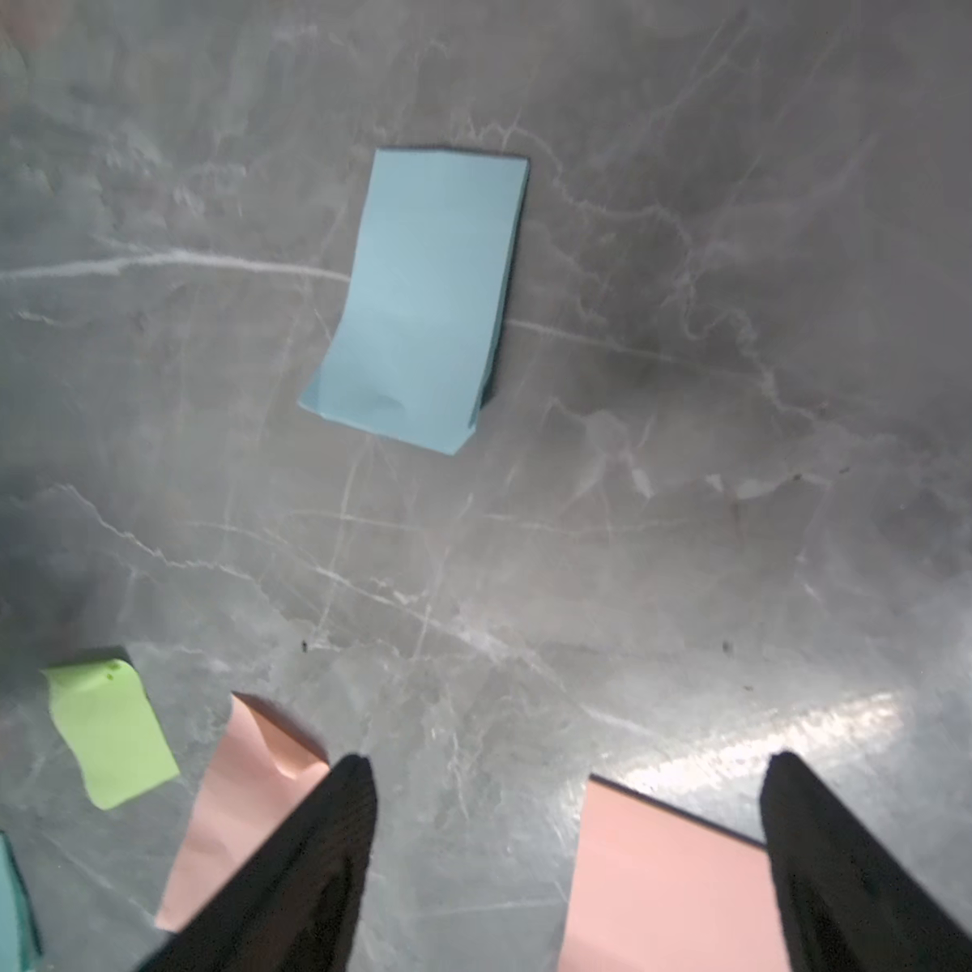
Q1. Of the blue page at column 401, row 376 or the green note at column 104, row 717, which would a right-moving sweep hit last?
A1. the blue page

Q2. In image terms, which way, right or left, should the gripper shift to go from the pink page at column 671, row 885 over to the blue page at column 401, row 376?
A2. left

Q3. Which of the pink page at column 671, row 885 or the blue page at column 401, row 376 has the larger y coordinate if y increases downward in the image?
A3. the pink page

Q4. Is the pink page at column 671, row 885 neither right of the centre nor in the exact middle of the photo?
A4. no

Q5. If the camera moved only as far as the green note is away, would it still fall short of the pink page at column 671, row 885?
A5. no

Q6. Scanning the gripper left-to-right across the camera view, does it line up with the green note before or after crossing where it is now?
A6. before

